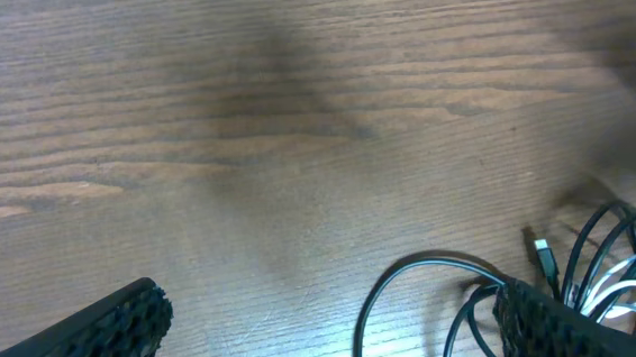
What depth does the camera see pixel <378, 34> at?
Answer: 11.0 inches
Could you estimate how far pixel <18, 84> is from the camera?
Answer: 10.3 inches
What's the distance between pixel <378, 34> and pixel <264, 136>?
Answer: 4.7 inches
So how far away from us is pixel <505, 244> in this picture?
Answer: 10.3 inches
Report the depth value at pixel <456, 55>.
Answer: 11.0 inches
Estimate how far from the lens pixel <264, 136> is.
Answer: 10.4 inches
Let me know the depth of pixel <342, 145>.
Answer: 10.5 inches
